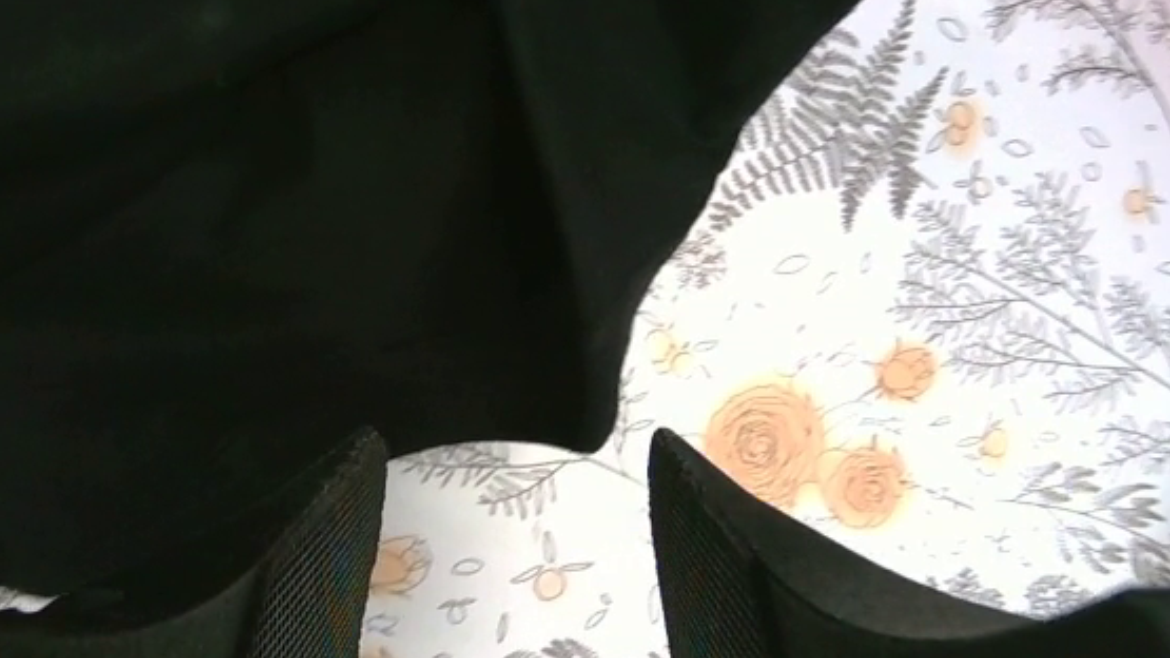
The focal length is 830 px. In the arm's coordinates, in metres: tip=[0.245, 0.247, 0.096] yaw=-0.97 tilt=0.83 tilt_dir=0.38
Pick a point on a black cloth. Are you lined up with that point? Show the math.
Black cloth: at (264, 142)
Going straight down, the gripper lands at: (455, 398)
Error right in the image ≈ -0.046 m
Error up in the image ≈ 0.063 m
Image right, in the arm's axes = (cos(yaw), sin(yaw)) = (cos(-0.97), sin(-0.97)) = (0.565, -0.825)
Image up, in the arm's axes = (-sin(yaw), cos(yaw)) = (0.825, 0.565)
Move = error right * image right + error up * image up = -0.046 * (0.565, -0.825) + 0.063 * (0.825, 0.565) = (0.026, 0.074) m
Target = tip + move = (0.245, 0.247) + (0.026, 0.074) = (0.271, 0.321) m
Distance to move = sqrt(0.026^2 + 0.074^2) = 0.078 m
Lined up (within 0.02 m)? 0.078 >= 0.02, so no
